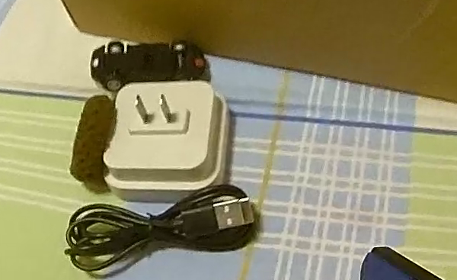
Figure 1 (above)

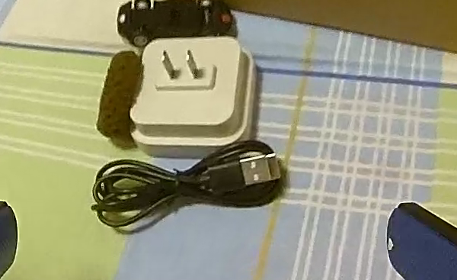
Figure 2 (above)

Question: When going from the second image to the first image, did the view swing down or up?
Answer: Up.

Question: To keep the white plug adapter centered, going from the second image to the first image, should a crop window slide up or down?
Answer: Down.

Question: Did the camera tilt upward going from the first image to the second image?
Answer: No.

